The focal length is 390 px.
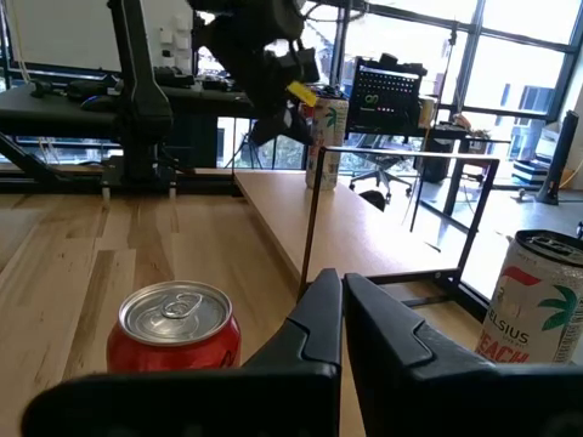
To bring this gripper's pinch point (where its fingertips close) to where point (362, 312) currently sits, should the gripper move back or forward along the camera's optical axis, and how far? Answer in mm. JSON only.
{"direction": "back", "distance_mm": 29}

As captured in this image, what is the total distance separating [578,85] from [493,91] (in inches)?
38.97

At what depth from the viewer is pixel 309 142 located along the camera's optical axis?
60.2 cm

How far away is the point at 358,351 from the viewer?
8.3 centimetres

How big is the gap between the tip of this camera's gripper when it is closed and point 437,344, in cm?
4.5

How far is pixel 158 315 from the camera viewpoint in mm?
194

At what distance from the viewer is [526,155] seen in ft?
15.065

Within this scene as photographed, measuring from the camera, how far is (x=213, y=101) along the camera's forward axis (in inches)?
43.16

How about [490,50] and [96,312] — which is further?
[490,50]

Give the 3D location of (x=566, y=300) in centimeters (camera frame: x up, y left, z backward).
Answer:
(-4.9, -16.3, -22.2)

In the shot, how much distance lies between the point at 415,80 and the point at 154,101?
2114mm

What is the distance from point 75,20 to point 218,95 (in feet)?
3.837

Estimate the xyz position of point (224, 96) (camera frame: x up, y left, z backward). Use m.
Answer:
(0.343, 0.187, -1.122)

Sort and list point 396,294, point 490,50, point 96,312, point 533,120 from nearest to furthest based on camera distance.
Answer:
point 96,312 < point 396,294 < point 490,50 < point 533,120

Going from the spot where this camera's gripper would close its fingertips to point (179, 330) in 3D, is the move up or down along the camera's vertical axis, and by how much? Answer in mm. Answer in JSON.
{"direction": "down", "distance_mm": 33}

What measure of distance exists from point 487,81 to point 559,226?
170.2 centimetres

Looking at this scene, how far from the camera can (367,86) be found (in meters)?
2.339

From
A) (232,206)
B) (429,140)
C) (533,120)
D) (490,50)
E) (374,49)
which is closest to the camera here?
(232,206)

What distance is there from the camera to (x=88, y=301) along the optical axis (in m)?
0.404

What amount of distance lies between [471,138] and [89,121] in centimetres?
262.3

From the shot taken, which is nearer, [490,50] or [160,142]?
[160,142]

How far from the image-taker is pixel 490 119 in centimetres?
427.7

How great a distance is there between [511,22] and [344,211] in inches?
173.19

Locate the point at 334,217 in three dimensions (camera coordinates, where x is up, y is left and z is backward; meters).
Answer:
(0.001, -0.063, -0.572)

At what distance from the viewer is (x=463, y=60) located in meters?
3.901

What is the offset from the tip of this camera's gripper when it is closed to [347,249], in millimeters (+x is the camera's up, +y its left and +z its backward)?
(-19, -52, -367)
